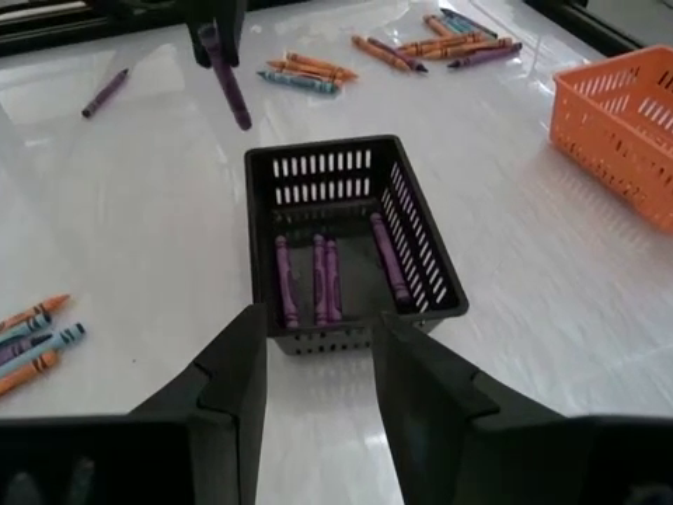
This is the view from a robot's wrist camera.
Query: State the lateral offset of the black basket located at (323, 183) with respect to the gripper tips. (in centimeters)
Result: right by 2.4
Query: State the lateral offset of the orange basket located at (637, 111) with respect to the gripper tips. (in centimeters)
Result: right by 30.5
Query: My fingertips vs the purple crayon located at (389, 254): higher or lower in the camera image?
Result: lower
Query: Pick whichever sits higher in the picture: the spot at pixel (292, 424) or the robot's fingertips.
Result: the robot's fingertips
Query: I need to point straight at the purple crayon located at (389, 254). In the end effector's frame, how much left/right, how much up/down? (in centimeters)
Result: right by 6.6 and down by 5.7
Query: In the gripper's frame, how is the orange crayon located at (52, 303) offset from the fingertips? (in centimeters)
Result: left by 16.9, down by 8.9 and forward by 18.8
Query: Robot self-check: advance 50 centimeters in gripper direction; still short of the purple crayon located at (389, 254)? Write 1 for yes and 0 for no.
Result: 0
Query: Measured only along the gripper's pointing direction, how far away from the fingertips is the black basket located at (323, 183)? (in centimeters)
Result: 25.0
